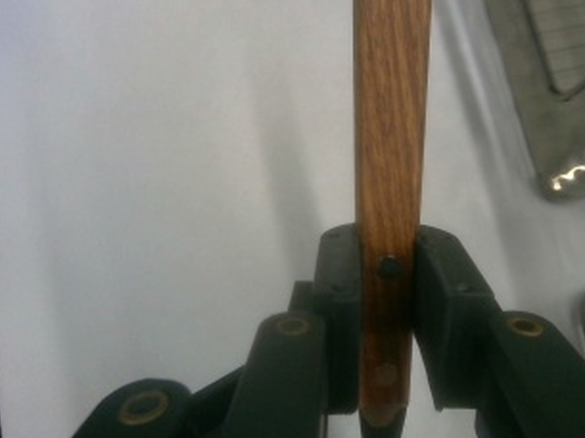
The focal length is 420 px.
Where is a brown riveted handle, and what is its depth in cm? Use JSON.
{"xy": [388, 193], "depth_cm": 8.1}
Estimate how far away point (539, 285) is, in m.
0.181
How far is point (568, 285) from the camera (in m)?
0.182
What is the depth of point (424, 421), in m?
0.170
